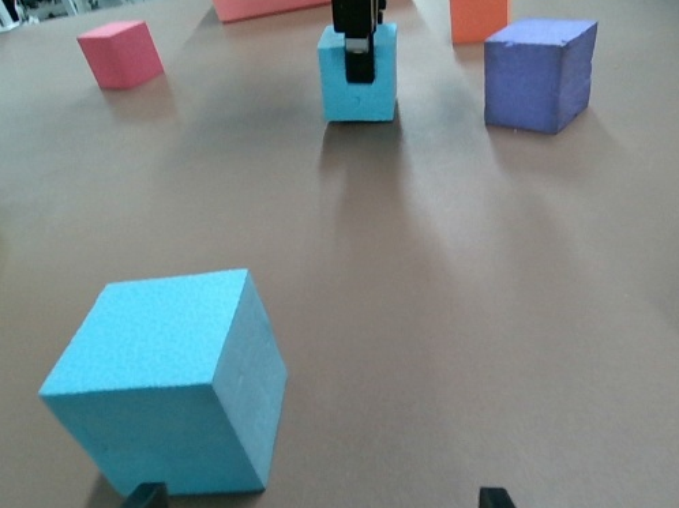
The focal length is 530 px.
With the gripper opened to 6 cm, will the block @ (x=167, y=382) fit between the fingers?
no
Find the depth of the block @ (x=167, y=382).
166 mm
